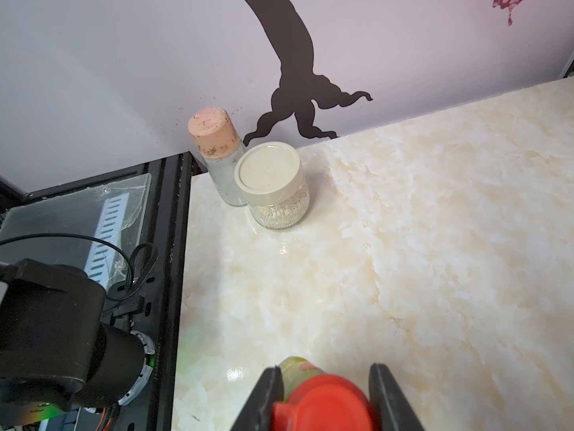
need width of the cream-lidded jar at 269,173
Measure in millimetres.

Approximately 72 millimetres.

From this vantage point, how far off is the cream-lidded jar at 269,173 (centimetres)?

Approximately 30.7 centimetres.

